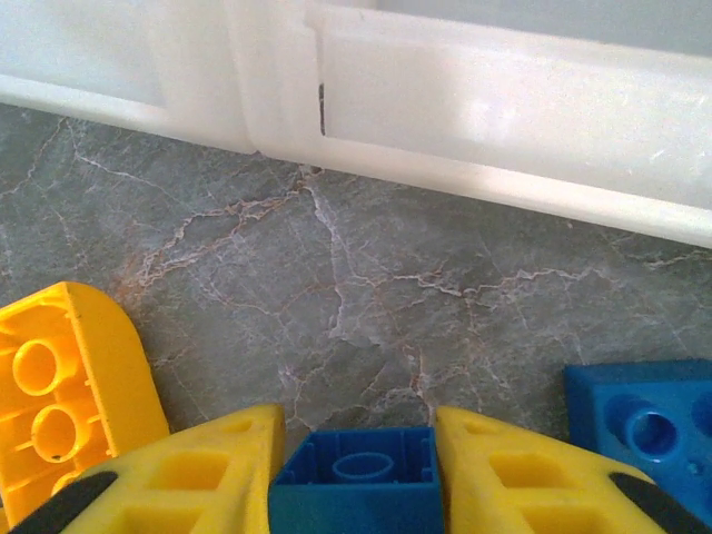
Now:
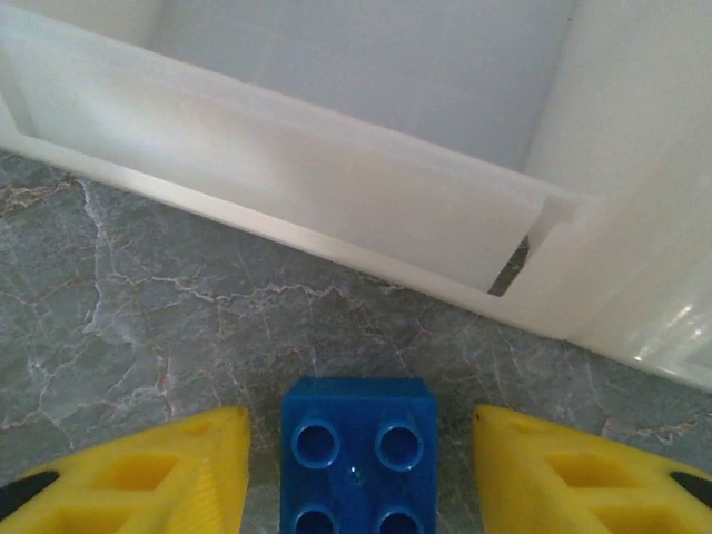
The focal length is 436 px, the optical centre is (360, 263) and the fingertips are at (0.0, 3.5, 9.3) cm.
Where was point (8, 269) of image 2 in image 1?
[249, 282]
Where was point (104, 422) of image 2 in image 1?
[361, 425]
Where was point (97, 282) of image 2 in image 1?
[337, 286]
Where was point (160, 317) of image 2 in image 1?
[406, 316]
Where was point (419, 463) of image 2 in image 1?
out of view
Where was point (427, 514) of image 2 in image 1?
out of view
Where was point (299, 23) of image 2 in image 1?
out of view
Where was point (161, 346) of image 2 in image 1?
[411, 345]
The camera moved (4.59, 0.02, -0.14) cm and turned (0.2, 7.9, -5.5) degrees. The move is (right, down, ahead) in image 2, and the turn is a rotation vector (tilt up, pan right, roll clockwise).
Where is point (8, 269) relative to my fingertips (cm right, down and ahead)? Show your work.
Match in image 1: (249, 282)
Lens distortion: small
Without the rotation = (249, 282) rotated by (-0.2, -7.9, 5.5) degrees = (181, 270)
Shift in x = 181 - 8 = 173 px
Pixels from centre = 181 - 360 = -179 px
Depth = (focal length * move right - pixels from centre * move ahead) / shift = (436 * 4.59 - (-179) * (-0.14)) / 173 = (2001.24 - 25.06) / 173 = 1976.18 / 173 = 11.4 cm
Right of the camera = (x - centre x) * depth / focal length = (8 - 360) * 11.4 / 436 = -9.2 cm
Down from the camera = (y - centre y) * depth / focal length = (269 - 263) * 11.4 / 436 = 0.2 cm
From the fingertips = (right, down, depth) - fingertips = (-9.2, 0.2, 11.4) - (0.0, 3.5, 9.3) = (-9.2, -3.3, 2.1) cm
Between the fingers? no
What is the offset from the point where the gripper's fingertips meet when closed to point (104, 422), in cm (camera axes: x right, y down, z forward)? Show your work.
Match in image 1: (361, 425)
Lens distortion: small
Without the rotation = (361, 425) rotated by (-0.2, -7.9, 5.5) degrees = (285, 425)
Shift in x = 285 - 104 = 181 px
Pixels from centre = 285 - 360 = -75 px
Depth = (focal length * move right - pixels from centre * move ahead) / shift = (436 * 4.59 - (-75) * (-0.14)) / 181 = (2001.24 - 10.5) / 181 = 1990.74 / 181 = 11.0 cm
Right of the camera: about -6.6 cm
Down from the camera: about 4.1 cm
From the fingertips = (right, down, depth) - fingertips = (-6.6, 4.1, 11.0) - (0.0, 3.5, 9.3) = (-6.6, 0.6, 1.7) cm
Between the fingers? no
